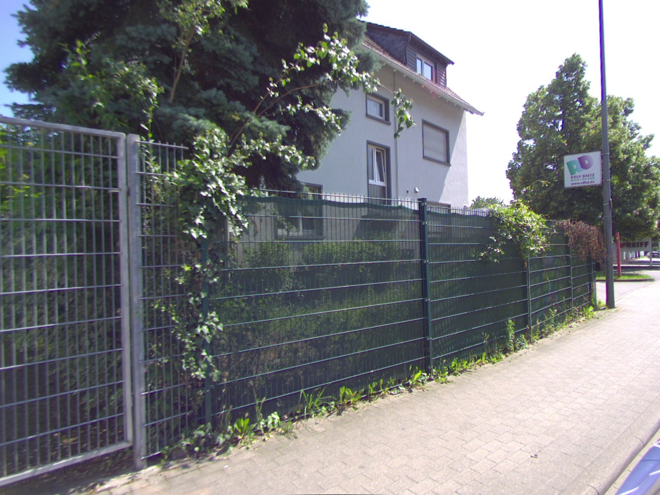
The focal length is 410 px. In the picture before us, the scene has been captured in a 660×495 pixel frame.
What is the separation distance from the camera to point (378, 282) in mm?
3997

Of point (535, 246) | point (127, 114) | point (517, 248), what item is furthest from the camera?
point (535, 246)

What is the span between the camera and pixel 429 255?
14.8 feet

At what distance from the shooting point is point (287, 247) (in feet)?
11.2

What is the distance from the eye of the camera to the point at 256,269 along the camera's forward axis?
3.23 m

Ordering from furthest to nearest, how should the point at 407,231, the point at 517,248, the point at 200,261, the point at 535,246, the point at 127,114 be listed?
the point at 535,246, the point at 517,248, the point at 407,231, the point at 127,114, the point at 200,261

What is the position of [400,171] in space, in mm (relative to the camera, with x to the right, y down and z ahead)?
(2475, -2576, 14334)

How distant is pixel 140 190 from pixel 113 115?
3.34 ft

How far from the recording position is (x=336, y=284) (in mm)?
3693

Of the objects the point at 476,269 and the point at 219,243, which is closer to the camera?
the point at 219,243

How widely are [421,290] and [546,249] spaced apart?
3453mm

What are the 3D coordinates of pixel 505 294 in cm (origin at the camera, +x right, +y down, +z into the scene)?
(239, 62, 555)

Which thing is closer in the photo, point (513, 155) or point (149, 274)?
point (149, 274)

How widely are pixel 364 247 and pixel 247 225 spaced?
121 cm

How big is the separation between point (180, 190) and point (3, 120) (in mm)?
1030

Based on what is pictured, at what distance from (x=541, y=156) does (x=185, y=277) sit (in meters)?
23.6

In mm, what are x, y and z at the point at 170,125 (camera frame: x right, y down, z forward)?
(-1326, -979, 3426)

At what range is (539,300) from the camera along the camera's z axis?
640cm

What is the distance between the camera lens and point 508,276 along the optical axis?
569cm

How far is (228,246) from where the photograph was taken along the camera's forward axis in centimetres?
314

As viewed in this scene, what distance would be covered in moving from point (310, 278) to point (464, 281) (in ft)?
7.52

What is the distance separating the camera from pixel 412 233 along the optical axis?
4.35m

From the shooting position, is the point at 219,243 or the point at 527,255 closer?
the point at 219,243
